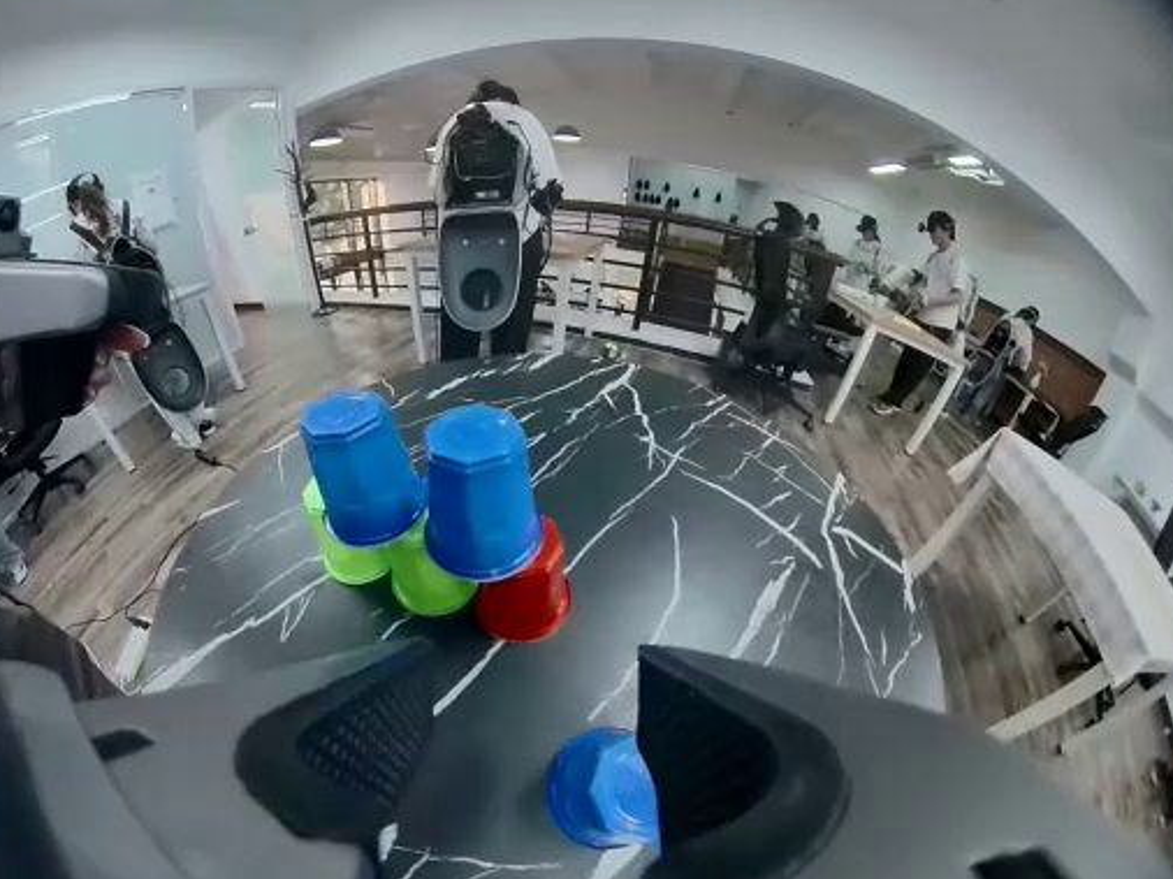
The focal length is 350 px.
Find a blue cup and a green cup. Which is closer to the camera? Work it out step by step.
Blue cup: pixel (372, 492), depth ≈ 18.5 cm
Green cup: pixel (351, 567), depth ≈ 25.4 cm
Depths: 18.5 < 25.4
Answer: blue cup
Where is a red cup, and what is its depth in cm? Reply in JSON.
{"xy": [527, 606], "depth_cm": 21.6}
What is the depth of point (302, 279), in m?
2.79
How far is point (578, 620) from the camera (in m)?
0.25
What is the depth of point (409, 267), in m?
1.73
